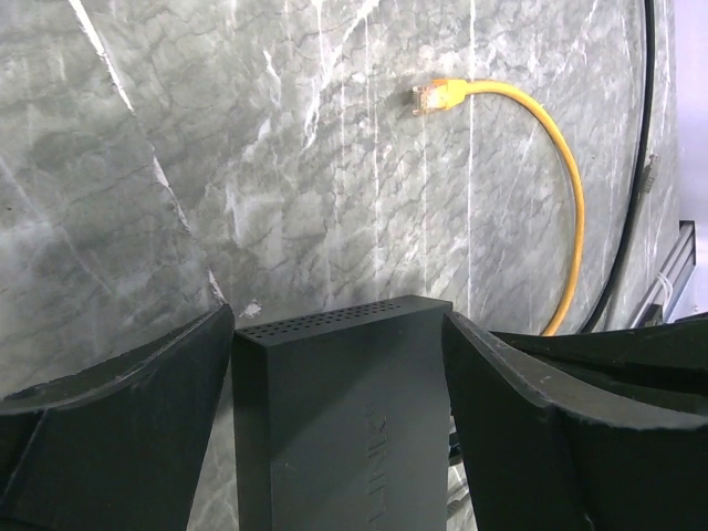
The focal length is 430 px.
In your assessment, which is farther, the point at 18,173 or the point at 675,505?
the point at 18,173

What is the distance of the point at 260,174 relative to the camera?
0.16 metres

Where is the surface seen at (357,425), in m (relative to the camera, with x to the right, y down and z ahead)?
(0.002, 0.061, 0.167)

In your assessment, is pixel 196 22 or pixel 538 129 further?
pixel 538 129

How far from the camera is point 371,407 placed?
0.562 feet

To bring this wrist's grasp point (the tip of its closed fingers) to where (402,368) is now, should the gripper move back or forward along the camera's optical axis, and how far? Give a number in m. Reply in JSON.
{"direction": "forward", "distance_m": 0.031}

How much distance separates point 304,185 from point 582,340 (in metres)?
0.15

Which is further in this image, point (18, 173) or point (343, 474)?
point (343, 474)

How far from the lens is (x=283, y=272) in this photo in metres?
0.17

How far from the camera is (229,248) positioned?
0.15 metres

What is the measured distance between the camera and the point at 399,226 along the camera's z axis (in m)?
0.21

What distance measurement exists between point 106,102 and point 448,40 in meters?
0.17

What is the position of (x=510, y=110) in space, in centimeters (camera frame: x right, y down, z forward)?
(9.8, -9.8, 26.6)

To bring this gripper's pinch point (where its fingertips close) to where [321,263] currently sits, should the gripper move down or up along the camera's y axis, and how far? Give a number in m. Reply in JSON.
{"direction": "up", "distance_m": 0.020}

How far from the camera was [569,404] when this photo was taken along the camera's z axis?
0.07m

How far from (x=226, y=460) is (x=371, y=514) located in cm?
6.5

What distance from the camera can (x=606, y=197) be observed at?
38.7cm

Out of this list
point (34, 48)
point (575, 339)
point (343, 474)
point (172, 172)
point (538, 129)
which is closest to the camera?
point (34, 48)

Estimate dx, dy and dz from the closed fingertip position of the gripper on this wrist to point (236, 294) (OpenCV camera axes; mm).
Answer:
(-36, -8, 7)

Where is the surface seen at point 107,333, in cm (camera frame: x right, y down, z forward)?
(-7.4, 2.0, 12.9)

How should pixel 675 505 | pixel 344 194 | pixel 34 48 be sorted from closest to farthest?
pixel 675 505
pixel 34 48
pixel 344 194

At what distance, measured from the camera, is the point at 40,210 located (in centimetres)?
11.6

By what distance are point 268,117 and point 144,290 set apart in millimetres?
75

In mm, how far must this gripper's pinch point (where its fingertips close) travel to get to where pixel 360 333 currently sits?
16

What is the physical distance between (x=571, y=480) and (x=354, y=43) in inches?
6.93

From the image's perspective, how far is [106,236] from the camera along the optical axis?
0.13m
